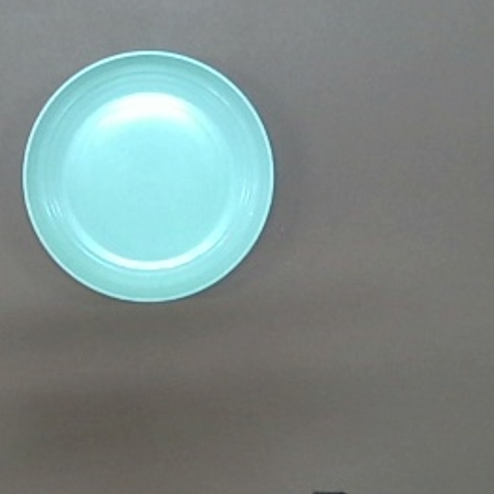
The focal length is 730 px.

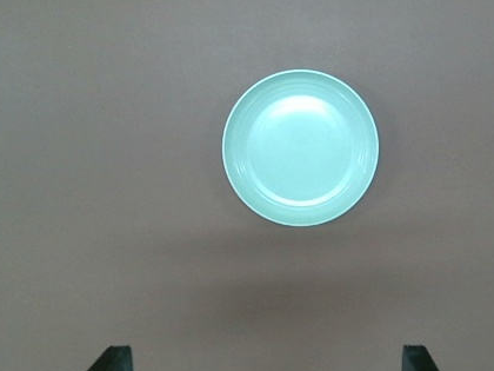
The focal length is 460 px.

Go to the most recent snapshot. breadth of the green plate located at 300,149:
20cm
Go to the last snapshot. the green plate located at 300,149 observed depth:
60cm
